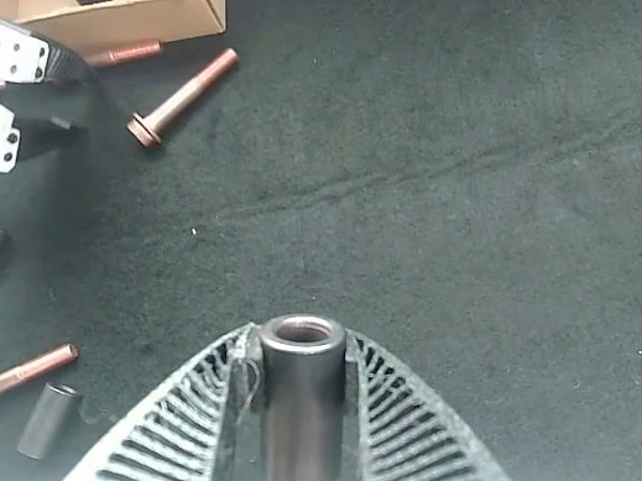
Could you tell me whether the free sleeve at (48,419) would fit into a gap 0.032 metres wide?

Yes

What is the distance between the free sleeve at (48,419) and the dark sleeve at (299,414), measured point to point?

19.8 centimetres

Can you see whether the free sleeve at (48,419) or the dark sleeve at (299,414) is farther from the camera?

The free sleeve

